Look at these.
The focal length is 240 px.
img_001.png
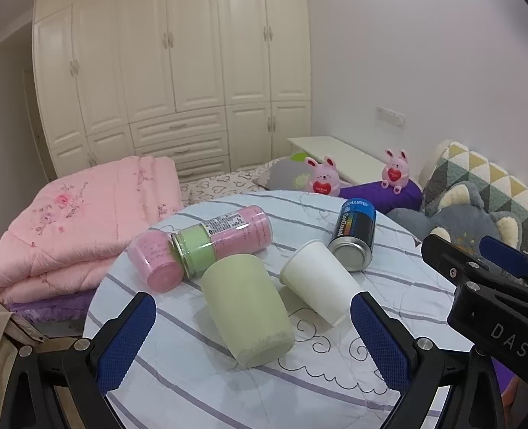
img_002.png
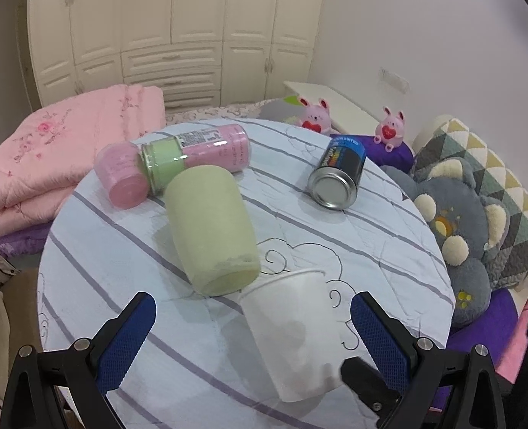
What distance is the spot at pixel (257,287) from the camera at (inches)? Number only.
6.0

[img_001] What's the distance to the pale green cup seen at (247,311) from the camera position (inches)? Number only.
7.9

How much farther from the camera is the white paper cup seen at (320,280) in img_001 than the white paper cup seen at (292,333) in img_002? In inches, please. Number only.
4.2

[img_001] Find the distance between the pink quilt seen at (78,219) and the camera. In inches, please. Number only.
28.1

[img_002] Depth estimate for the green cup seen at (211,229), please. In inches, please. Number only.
7.1

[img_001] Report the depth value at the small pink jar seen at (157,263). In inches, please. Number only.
10.5

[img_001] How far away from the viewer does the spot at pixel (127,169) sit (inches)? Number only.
45.2

